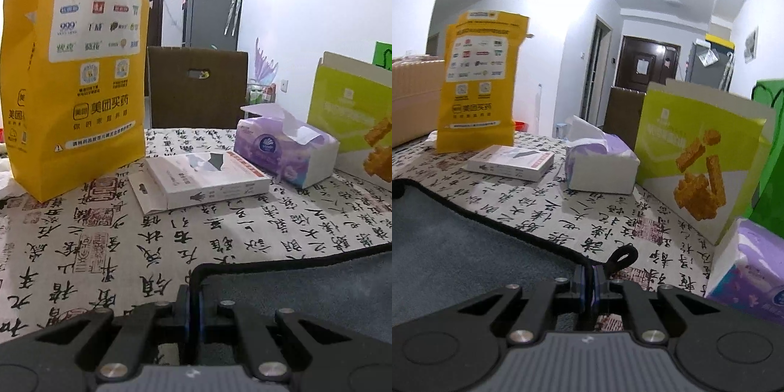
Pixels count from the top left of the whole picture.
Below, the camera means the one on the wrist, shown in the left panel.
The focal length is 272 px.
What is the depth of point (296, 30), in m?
1.351
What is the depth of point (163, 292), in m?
0.204
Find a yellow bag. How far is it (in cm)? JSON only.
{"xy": [72, 88], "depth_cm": 23.0}
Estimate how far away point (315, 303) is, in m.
0.182
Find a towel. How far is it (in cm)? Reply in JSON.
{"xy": [334, 294], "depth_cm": 18.9}
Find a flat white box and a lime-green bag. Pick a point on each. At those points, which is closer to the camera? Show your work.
Flat white box: pixel (199, 182), depth ≈ 29.6 cm
Lime-green bag: pixel (374, 120), depth ≈ 33.9 cm
Depths: 29.6 < 33.9
Closer: flat white box
